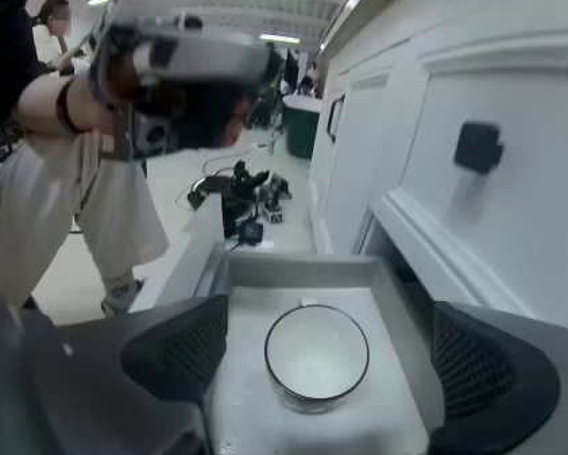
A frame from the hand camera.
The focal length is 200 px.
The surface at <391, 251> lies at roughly 0.284 meters from the camera.
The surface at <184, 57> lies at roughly 0.098 meters from the camera.
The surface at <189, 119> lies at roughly 0.130 meters from the camera.
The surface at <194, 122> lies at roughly 0.132 meters from the camera.
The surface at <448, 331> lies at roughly 0.056 meters from the camera.
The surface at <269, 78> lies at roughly 0.109 meters from the camera.
